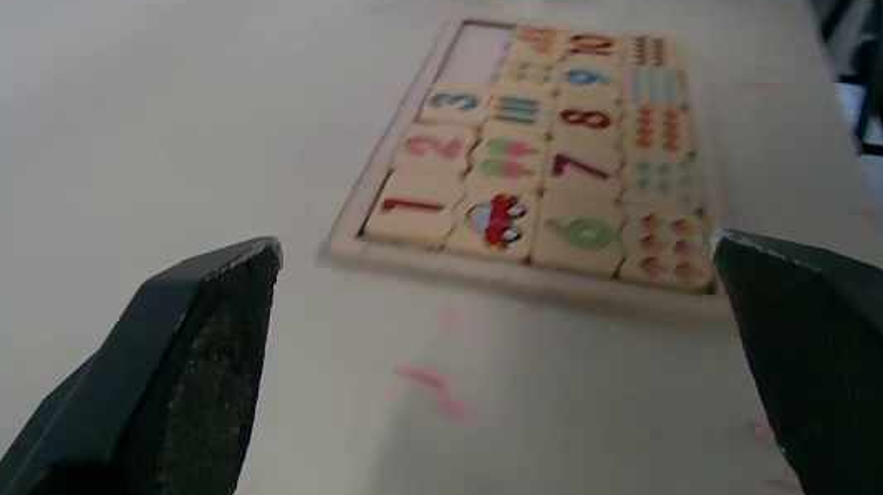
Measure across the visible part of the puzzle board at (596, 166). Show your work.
True size ≈ 12.9 cm
Endpoints: (386, 132), (718, 187)
Size in pixels = √((718 − 386)² + (187 − 132)²) = 337 px
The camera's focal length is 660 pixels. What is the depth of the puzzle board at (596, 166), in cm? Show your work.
Depth = focal length × true size ÷ size in pixels = 660 × 12.9 ÷ 337 = 25.3 cm
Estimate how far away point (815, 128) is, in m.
0.283
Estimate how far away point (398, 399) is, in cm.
17.0
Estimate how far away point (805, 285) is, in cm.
7.9
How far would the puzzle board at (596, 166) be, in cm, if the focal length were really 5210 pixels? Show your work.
Depth = focal length × true size ÷ size in pixels = 5210 × 12.9 ÷ 337 = 199.4 cm
